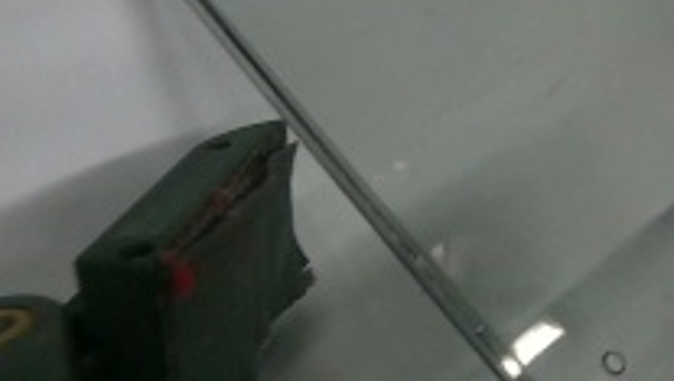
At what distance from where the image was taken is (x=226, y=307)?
2.83 inches

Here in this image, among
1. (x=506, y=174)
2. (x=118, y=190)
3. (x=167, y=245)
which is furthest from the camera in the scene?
(x=506, y=174)

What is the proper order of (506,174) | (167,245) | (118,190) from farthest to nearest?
(506,174) → (118,190) → (167,245)

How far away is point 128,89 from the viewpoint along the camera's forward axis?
0.116 meters

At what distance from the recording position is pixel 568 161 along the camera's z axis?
0.455 ft

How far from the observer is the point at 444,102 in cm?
13.4

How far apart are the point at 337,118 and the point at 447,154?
0.071ft

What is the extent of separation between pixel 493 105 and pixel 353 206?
0.038 metres

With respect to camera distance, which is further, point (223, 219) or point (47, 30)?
point (47, 30)

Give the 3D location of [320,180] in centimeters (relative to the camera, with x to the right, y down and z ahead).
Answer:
(-0.2, -0.2, 12.1)

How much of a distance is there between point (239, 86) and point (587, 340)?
0.253 feet

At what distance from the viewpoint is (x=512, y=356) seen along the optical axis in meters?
0.122

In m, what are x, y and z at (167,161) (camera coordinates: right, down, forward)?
(-0.025, -0.005, 0.114)

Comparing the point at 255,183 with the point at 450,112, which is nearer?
the point at 255,183

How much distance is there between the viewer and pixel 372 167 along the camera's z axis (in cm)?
12.4

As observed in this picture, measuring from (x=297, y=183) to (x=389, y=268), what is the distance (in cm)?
2.1

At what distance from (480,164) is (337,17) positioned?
0.125 feet

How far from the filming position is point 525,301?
0.126m

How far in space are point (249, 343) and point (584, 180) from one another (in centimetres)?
8.6

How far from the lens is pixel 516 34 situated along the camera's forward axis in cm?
14.5

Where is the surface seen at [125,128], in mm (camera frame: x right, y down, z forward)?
(-31, -10, 114)

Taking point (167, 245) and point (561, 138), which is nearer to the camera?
point (167, 245)

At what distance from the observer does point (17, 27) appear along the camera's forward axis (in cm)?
11.4
